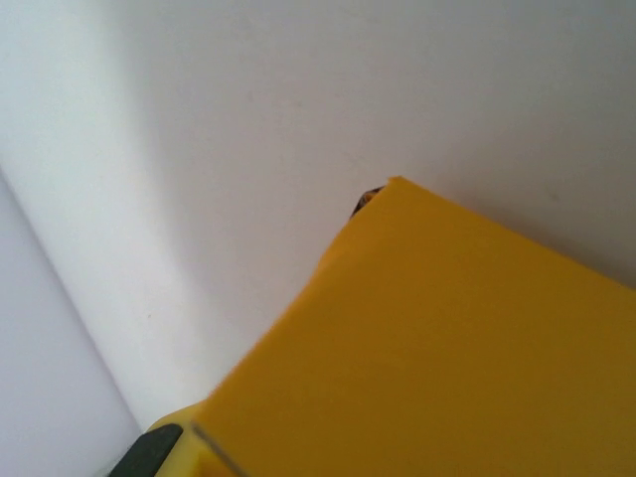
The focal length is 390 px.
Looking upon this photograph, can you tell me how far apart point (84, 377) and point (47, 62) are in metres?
0.495

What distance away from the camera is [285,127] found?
0.072m

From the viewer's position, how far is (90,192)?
18.5cm

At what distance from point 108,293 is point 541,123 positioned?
0.295m

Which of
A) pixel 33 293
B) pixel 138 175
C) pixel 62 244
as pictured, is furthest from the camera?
pixel 33 293

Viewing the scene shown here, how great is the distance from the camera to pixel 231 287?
12.2 centimetres

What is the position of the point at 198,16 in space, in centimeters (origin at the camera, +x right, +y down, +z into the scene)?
(-2.2, -4.3, 7.4)

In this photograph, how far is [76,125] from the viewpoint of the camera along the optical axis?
154mm

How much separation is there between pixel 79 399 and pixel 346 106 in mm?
615

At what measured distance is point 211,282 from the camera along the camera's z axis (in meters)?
0.132

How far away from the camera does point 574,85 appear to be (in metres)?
0.039

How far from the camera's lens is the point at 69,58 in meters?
0.128

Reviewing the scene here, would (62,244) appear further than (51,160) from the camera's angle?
Yes

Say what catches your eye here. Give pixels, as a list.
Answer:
- orange card (447,348)

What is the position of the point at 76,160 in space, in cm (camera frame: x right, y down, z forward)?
(-11.0, -3.6, 17.8)

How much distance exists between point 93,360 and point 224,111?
549mm

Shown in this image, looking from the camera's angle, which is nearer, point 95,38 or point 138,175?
point 95,38

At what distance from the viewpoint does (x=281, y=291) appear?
10.1cm
